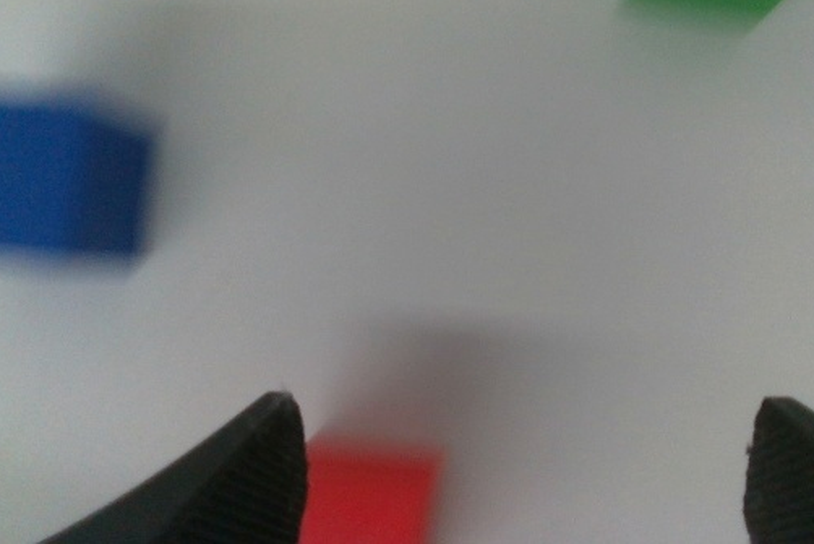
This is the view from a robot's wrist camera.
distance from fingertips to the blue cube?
~187 millimeters
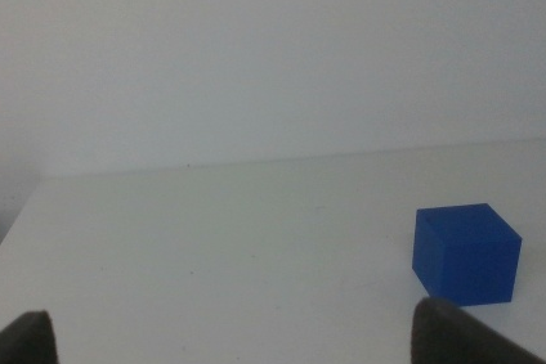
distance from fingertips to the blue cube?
~295 millimeters
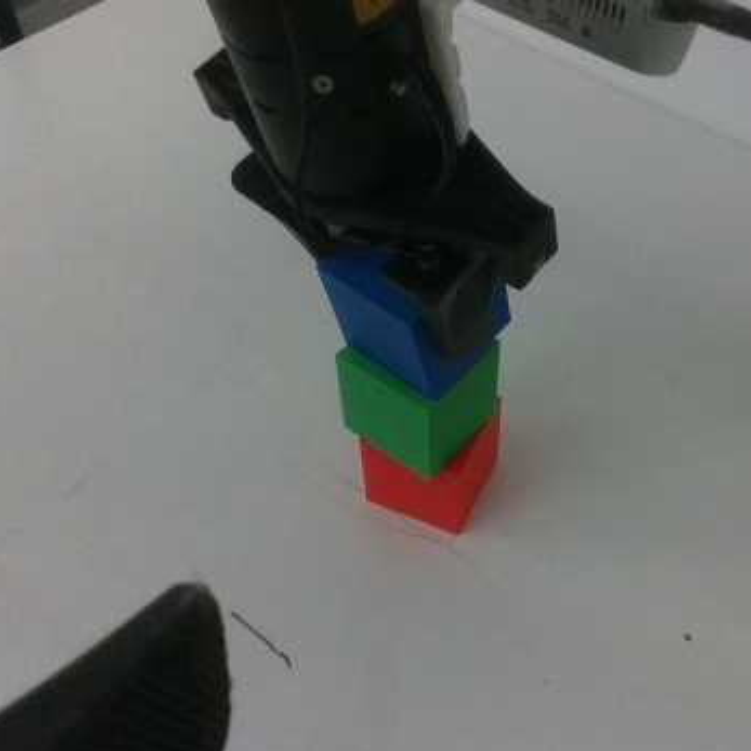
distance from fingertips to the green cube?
~295 millimeters
